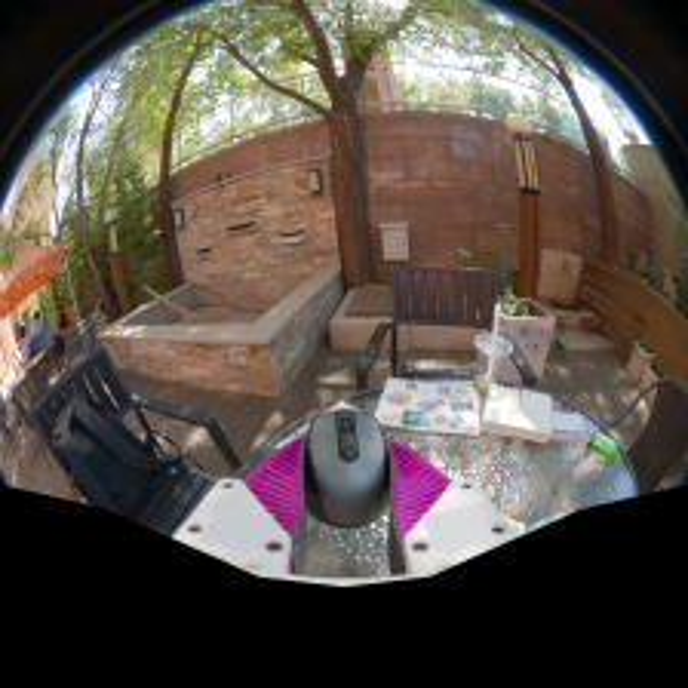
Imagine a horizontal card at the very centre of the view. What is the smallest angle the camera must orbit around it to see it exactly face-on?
Roughly 63°
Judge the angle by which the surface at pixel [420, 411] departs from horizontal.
Roughly 1°
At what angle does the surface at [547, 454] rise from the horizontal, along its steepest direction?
Roughly 0°
